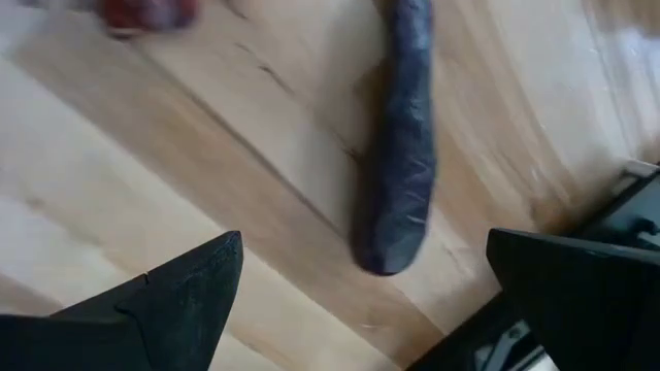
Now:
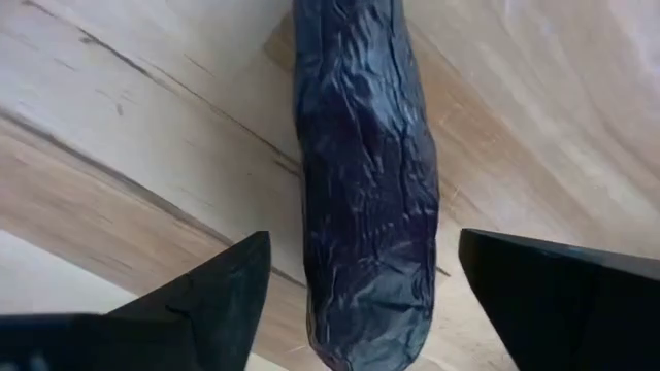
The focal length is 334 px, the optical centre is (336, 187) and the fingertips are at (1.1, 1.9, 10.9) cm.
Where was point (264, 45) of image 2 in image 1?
[351, 85]
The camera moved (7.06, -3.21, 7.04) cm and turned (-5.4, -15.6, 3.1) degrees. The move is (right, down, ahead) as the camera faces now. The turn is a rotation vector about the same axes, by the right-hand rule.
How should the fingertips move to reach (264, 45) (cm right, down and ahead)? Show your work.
Same point in image 1: (351, 85)
Lens distortion: small
With the camera's turn undone = (351, 85) rotated by (5.4, 15.6, -3.1) degrees = (441, 40)
Parallax in x = 441 - 264 = 177 px
Pixels from centre = 441 - 336 = 105 px
Depth = (focal length · move right - pixels from centre · move ahead) / parallax = (334 · 7.06 - 105 · 7.04) / 177 = (2358.04 - 739.2) / 177 = 1618.84 / 177 = 9.1 cm
Right of the camera = (x - centre x) · depth / focal length = (264 - 336) · 9.1 / 334 = -2.0 cm
Down from the camera = (y - centre y) · depth / focal length = (45 - 187) · 9.1 / 334 = -3.9 cm
Offset = (right, down, depth) - fingertips = (-2.0, -3.9, 9.1) - (1.1, 1.9, 10.9) = (-3.1, -5.8, -1.8) cm
Between the fingers? no
